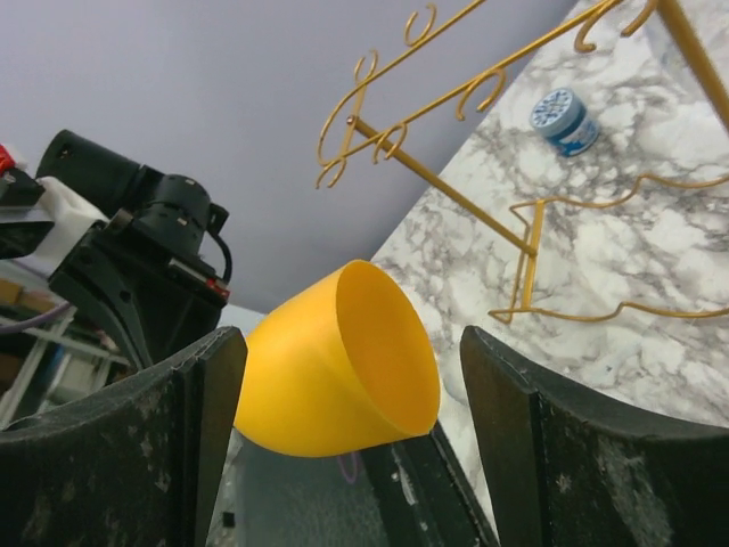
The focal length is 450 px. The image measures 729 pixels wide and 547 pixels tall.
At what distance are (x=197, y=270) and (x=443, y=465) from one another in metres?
0.417

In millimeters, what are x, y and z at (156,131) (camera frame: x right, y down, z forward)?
(-353, -242, 738)

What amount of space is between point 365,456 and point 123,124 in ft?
2.159

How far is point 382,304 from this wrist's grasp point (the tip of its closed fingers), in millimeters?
66

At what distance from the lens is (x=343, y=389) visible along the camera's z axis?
17.0 centimetres

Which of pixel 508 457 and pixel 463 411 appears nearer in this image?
pixel 508 457

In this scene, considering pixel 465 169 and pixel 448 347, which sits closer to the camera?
pixel 448 347

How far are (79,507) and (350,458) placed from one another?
27.65 inches

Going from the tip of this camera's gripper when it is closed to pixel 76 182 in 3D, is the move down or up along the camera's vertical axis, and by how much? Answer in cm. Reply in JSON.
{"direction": "up", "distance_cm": 9.2}

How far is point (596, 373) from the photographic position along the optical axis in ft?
1.548

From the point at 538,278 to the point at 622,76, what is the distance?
0.313m

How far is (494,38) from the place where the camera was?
812 mm

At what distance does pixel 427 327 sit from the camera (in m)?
0.709

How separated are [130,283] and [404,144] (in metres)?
0.678

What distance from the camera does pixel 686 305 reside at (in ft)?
1.412

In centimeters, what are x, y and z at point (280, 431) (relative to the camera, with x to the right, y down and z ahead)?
(-3.8, 6.7, 19.3)

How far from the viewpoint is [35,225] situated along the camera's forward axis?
0.919 feet

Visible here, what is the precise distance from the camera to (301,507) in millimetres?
762

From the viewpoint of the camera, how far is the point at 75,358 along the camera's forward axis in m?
2.468

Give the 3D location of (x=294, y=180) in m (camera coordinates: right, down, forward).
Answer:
(-0.140, -0.182, 0.848)

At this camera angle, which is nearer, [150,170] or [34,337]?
[150,170]

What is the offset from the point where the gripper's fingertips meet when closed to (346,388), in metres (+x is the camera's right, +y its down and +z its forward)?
(-0.002, 0.023, 0.020)

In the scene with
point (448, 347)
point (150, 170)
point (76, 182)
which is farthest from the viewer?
point (448, 347)

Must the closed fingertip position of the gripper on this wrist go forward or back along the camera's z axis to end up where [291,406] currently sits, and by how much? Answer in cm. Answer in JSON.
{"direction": "forward", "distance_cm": 3.5}

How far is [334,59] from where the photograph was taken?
75.8cm

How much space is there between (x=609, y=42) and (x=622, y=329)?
18.17 inches

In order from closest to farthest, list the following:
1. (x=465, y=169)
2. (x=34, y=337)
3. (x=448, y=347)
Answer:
1. (x=448, y=347)
2. (x=465, y=169)
3. (x=34, y=337)
